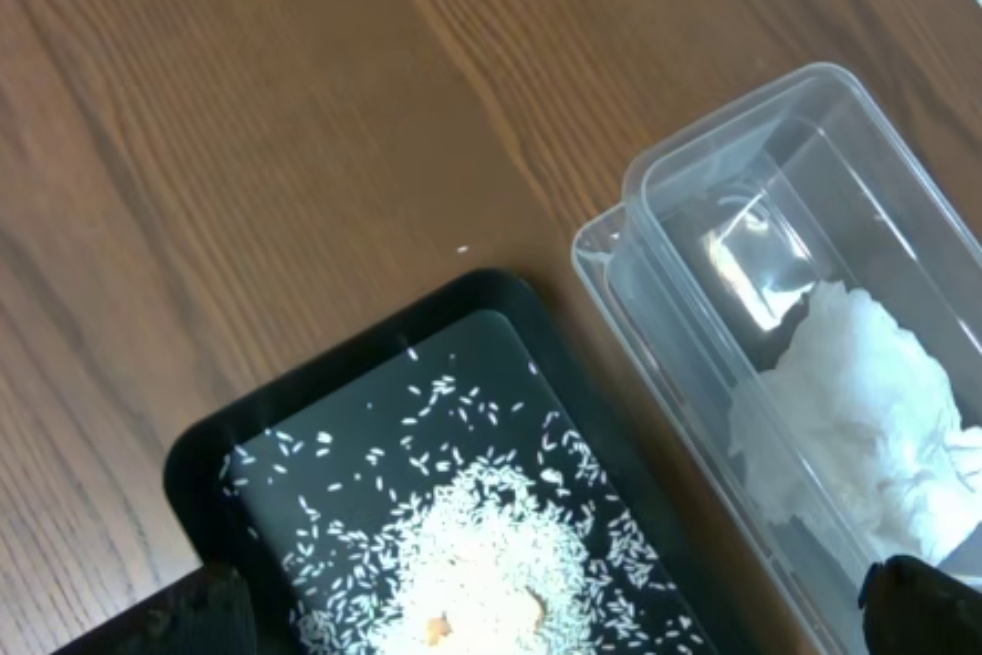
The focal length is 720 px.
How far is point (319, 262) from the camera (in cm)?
37.7
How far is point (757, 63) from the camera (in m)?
0.454
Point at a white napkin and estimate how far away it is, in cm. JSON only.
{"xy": [914, 474], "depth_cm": 36.6}
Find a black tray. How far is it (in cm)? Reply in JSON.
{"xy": [222, 512], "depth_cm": 33.6}
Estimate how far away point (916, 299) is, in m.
0.368
